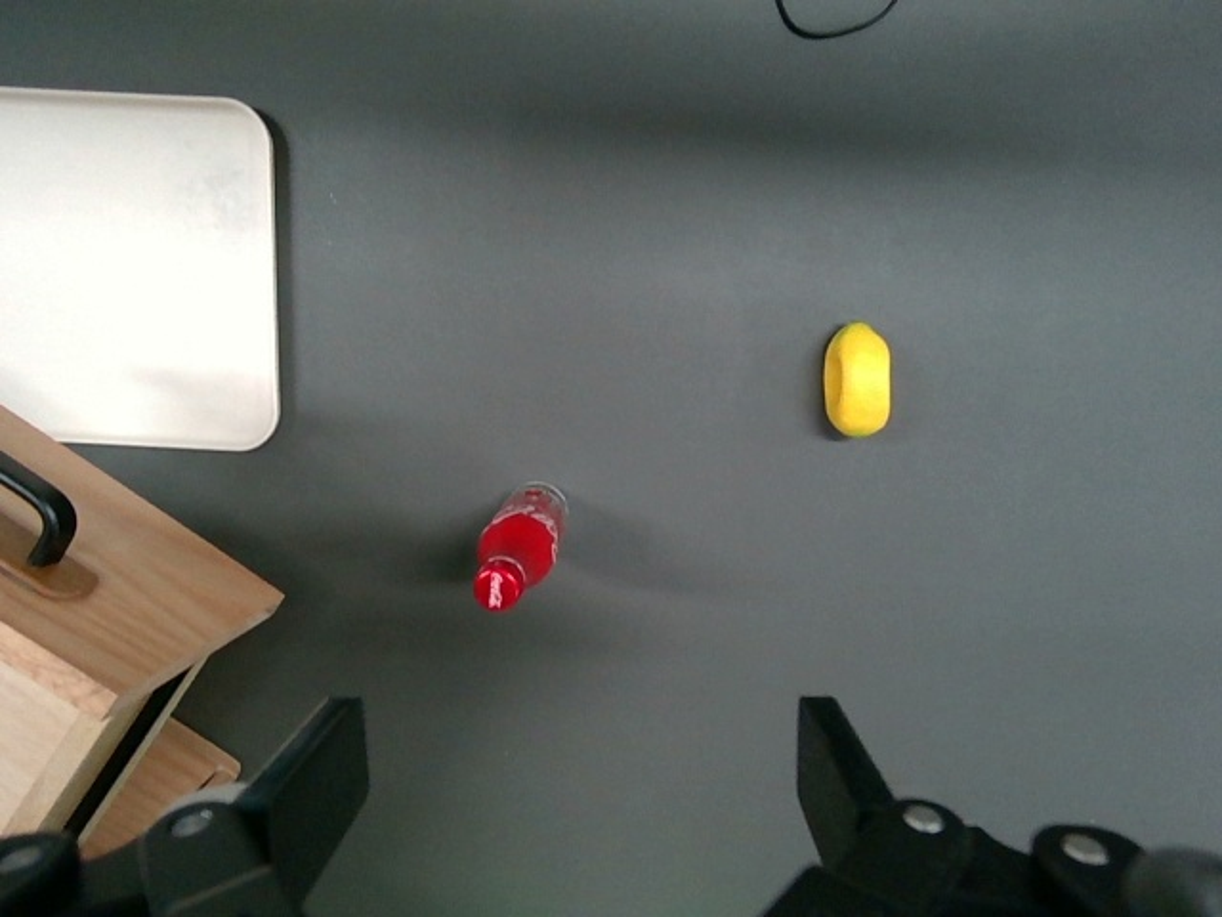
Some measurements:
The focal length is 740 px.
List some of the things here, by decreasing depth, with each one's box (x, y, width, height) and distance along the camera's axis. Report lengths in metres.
- white rectangular tray: [0, 88, 279, 363]; 0.583 m
- yellow oval object: [823, 323, 67, 114]; 0.537 m
- red soda bottle: [474, 483, 93, 130]; 0.463 m
- wooden drawer box: [0, 409, 283, 426]; 0.357 m

